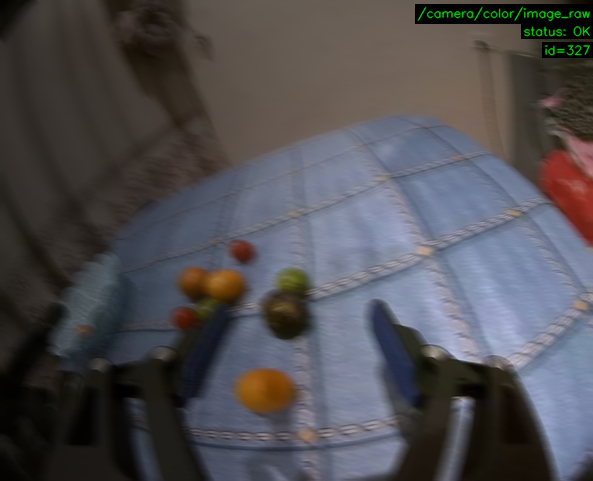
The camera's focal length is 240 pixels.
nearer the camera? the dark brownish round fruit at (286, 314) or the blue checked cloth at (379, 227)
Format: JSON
{"result": "dark brownish round fruit"}

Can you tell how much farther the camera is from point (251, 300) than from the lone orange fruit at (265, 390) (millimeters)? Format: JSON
{"result_mm": 100}

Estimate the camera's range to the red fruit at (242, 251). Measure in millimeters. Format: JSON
{"result_mm": 278}

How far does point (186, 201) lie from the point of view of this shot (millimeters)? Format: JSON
{"result_mm": 505}

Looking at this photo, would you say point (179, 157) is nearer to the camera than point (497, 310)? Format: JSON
{"result": false}

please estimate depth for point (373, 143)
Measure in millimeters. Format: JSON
{"result_mm": 388}

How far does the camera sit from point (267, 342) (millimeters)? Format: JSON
{"result_mm": 200}

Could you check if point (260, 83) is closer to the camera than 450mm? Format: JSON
{"result": false}

